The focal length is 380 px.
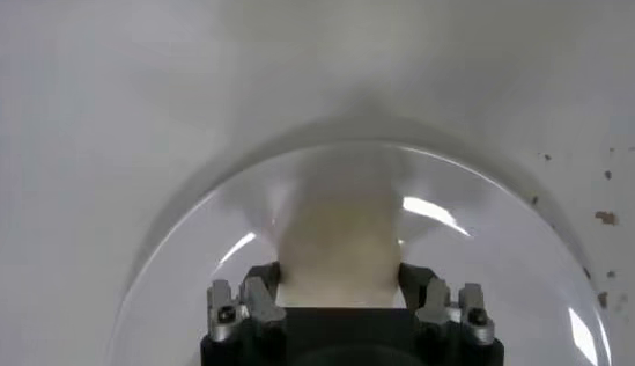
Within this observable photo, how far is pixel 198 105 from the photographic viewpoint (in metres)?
0.259

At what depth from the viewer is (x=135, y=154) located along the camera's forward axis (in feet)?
0.846

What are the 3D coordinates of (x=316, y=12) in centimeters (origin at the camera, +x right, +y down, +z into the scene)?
(-0.1, -11.7, 25.9)

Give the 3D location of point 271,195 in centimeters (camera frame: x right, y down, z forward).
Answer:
(-2.9, 0.8, 24.2)

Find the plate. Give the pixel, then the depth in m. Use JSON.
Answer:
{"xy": [502, 234], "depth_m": 0.240}

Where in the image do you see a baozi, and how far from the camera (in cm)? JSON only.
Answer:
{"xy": [337, 246], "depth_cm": 25.8}

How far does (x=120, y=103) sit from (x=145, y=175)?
0.170ft

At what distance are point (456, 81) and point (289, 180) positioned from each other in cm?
13.3

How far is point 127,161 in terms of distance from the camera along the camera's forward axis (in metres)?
0.258

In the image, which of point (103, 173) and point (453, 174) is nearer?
point (453, 174)

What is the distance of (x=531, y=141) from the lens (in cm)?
25.8

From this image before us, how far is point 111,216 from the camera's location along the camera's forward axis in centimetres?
25.7

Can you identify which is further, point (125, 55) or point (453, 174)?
point (125, 55)

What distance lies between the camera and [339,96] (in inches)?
10.19

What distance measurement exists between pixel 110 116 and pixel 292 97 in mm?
124

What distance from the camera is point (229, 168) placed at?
258mm

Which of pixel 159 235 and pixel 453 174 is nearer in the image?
pixel 453 174

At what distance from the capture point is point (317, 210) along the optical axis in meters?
0.243

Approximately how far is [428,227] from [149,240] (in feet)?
0.613
